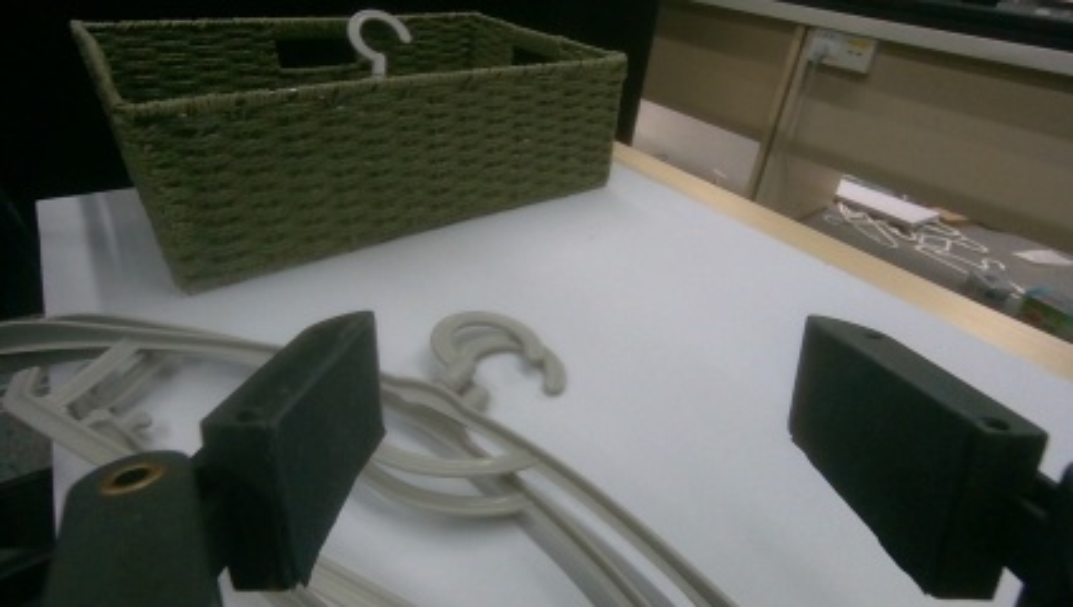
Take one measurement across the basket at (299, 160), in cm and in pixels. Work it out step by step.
Physical size ≈ 37.5 cm
Edges: (126, 158), (612, 145)
Apparent size = sqrt((612 - 126)^2 + (158 - 145)^2) = 486 px
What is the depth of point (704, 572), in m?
0.23
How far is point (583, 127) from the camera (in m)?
0.49
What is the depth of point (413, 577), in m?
0.21
